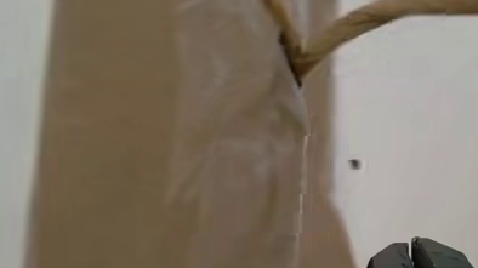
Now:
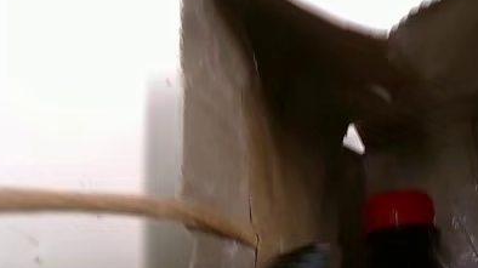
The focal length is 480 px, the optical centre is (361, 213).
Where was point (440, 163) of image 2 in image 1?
out of view
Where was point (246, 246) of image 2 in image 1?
moved
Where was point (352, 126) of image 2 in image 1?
out of view
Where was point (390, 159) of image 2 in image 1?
out of view
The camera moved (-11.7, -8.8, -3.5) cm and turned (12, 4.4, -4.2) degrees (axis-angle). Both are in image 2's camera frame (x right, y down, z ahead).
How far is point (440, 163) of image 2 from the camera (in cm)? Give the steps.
In image 1: out of view, so can't triangulate
Depth ~ 15.7 cm
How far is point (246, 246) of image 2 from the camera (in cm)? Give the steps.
In image 1: it moved, so can't triangulate
Depth ~ 8.8 cm
